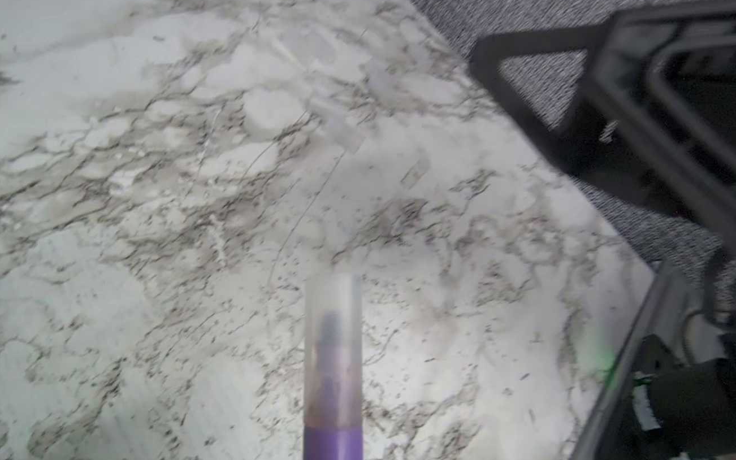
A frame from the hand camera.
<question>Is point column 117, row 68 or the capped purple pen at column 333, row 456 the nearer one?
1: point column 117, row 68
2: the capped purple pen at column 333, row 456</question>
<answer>2</answer>
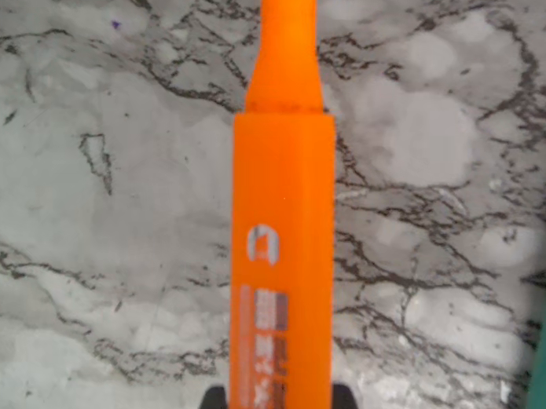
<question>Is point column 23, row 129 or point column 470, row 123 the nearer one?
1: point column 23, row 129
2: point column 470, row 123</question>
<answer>2</answer>
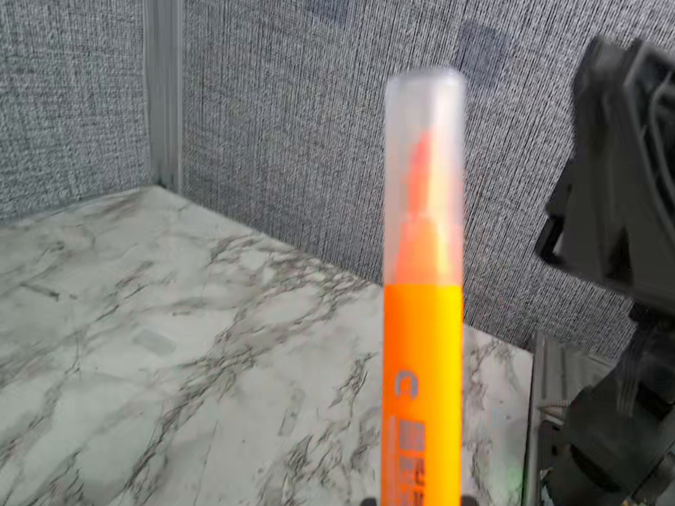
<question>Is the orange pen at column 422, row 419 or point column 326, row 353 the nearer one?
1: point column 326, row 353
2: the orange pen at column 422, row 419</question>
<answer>2</answer>
